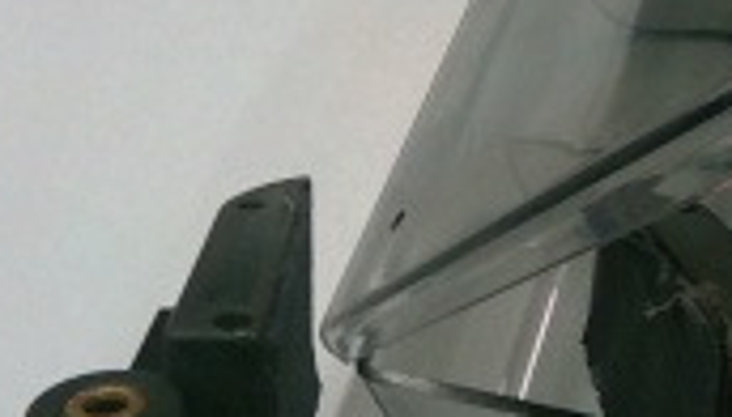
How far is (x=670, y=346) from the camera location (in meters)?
0.083

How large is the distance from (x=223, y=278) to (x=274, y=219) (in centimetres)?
1.3

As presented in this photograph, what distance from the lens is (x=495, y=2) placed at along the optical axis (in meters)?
0.174

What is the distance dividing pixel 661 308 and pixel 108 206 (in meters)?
0.179

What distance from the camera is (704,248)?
0.283 ft

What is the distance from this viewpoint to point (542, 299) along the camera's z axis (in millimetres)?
181

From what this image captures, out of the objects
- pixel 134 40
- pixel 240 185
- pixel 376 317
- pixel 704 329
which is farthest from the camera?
pixel 134 40

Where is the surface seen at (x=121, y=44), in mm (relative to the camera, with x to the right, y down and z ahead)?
(-74, -50, 282)

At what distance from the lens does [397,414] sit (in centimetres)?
13.8

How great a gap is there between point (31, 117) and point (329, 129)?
0.098 m

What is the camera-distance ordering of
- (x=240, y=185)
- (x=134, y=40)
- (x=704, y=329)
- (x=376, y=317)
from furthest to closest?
(x=134, y=40), (x=240, y=185), (x=376, y=317), (x=704, y=329)

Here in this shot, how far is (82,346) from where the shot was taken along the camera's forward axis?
21.0cm

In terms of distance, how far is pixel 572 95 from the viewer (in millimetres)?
212

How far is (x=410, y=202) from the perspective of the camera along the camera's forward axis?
0.487 ft

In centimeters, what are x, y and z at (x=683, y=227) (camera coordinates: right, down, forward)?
(3.1, 0.2, 9.0)

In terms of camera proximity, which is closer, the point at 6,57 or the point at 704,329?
the point at 704,329

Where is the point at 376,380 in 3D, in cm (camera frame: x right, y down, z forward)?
(0.2, 2.4, 13.1)

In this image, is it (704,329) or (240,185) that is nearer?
(704,329)

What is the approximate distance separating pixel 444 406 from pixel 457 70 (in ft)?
0.210

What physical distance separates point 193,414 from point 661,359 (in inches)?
1.67

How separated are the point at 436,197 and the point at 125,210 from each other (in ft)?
0.367

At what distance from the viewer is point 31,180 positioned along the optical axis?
0.254 metres
